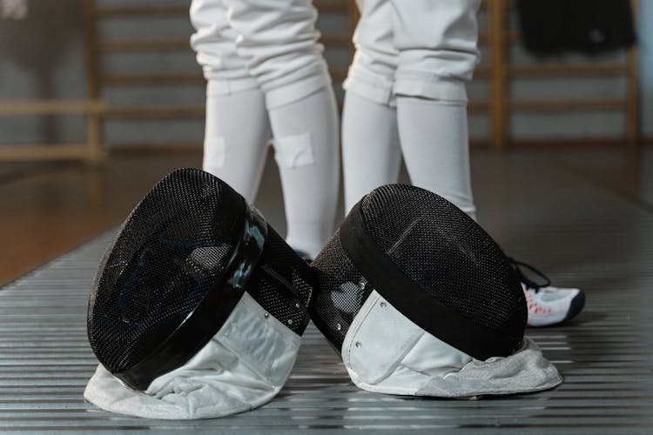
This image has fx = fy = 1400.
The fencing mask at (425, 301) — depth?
5.9 feet
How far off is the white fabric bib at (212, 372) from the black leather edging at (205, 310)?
0.3 feet
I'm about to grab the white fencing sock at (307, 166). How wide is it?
0.3 feet
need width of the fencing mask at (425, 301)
0.9 feet
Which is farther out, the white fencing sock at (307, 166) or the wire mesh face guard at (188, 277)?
the white fencing sock
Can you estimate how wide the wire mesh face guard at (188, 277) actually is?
0.6 feet
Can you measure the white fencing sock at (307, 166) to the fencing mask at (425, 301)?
2.0 feet
